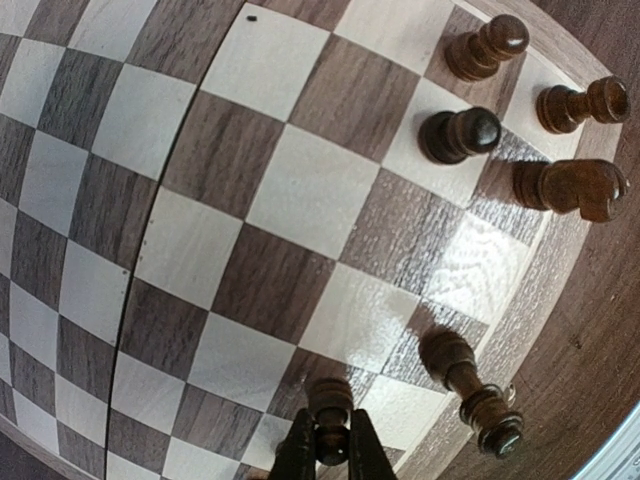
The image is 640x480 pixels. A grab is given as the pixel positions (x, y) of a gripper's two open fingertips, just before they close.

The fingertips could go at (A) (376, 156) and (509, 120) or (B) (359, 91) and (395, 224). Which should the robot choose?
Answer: A

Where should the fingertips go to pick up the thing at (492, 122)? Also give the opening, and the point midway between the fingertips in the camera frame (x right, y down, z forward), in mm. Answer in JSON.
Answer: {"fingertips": [[427, 75], [465, 201]], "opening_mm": 38, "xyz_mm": [33, -31, 87]}

